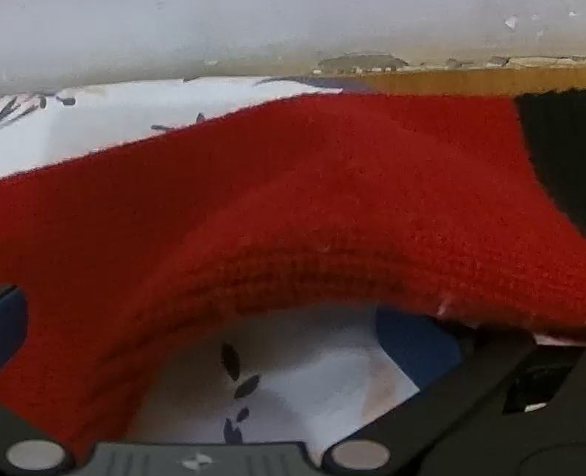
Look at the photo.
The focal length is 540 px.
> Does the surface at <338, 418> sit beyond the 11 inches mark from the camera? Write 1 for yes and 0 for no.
0
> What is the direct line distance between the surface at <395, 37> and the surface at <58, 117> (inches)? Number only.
6.2
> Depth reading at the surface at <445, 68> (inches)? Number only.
8.7
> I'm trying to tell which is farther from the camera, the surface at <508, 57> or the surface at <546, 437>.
surface at <508, 57>
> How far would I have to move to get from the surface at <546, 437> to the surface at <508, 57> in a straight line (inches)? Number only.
7.5
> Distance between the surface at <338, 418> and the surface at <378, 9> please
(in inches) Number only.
6.0
